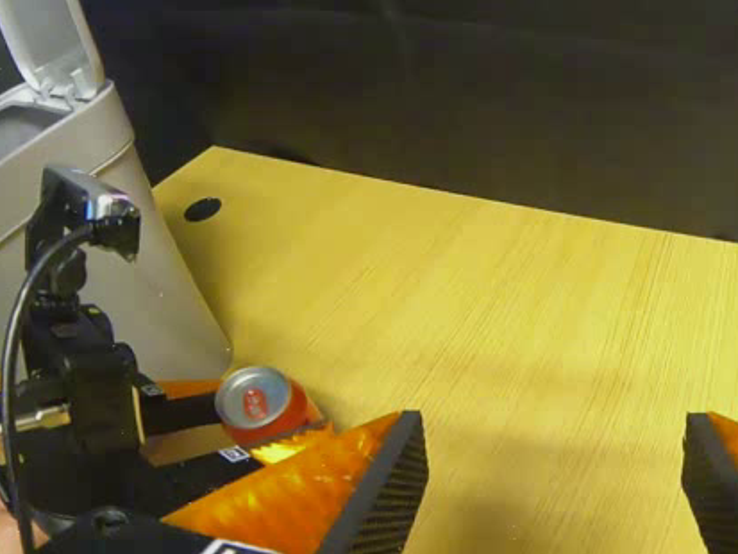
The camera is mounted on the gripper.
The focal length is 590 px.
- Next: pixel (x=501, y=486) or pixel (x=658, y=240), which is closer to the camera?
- Looks like pixel (x=501, y=486).
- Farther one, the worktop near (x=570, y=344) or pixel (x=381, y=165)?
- Looks like pixel (x=381, y=165).
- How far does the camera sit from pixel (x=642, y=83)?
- Pixel (x=642, y=83) sits about 38.2 cm away.
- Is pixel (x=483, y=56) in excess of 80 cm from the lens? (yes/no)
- no
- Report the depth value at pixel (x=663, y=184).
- Close to 46.3 cm.
